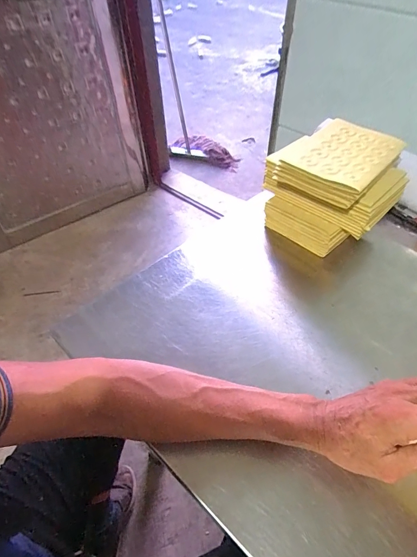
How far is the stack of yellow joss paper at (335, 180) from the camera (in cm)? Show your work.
Opposite edges: (263, 182), (407, 182)
Real size ≈ 24.0 cm
Size in the image = 407 - 263 = 144 px
Focal length ≈ 320 px
Distance = focal length · real size / size in the image = 320 · 24.0 / 144 = 53.3 cm
